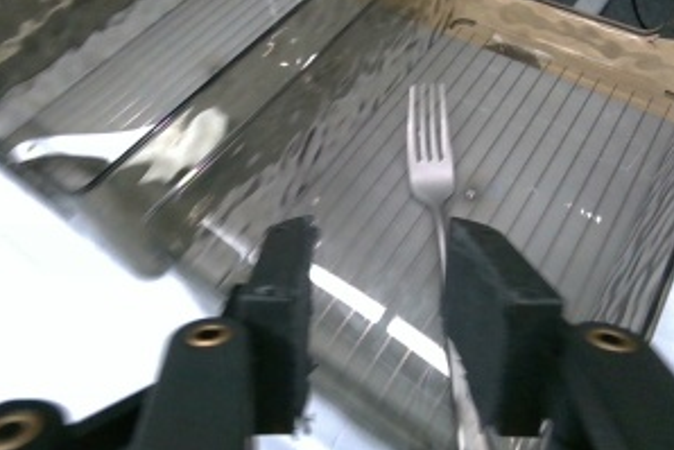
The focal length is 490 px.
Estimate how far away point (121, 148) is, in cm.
28.4
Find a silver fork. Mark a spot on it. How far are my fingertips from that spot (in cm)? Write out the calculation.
Where the fingertips would meet: pixel (368, 247), depth ≈ 11.2 cm
Silver fork: pixel (430, 163), depth ≈ 26.4 cm
Forward = object depth - fingertip depth = 26.4 - 11.2 = 15.2 cm
Right of the fingertips ≈ 4.5 cm
Down from the fingertips ≈ -3.6 cm
Straight-line distance = √(forward² + right² + down²) = √(15.2² + 4.5² + (-3.6)²) = 16.3 cm
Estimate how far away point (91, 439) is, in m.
0.060
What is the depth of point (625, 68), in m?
0.284
